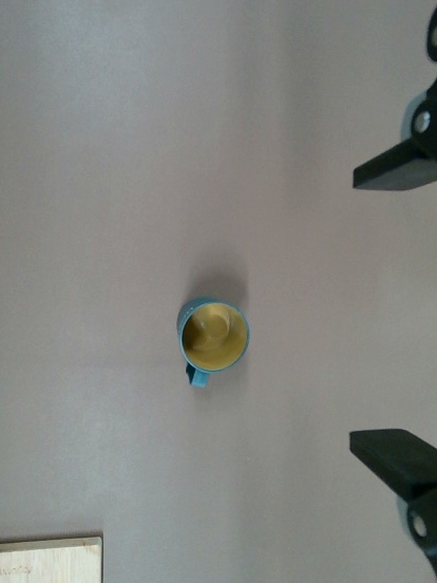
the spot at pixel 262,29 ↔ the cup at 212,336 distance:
42.5 centimetres
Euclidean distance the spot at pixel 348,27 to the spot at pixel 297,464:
62.9 centimetres
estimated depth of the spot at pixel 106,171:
52.6 centimetres
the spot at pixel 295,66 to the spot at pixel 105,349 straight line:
46.7 centimetres
